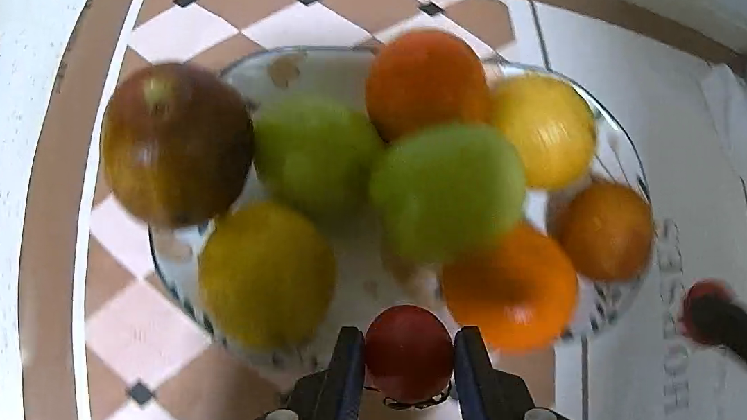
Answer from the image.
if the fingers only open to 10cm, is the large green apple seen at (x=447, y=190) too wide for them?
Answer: No.
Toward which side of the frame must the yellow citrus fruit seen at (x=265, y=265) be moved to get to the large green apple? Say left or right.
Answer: Right.
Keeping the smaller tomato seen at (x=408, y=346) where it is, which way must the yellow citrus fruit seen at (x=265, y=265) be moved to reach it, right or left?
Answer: Right.
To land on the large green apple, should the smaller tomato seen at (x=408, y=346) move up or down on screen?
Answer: Up.
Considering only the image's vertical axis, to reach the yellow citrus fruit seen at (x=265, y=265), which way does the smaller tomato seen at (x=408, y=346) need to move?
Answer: Up.
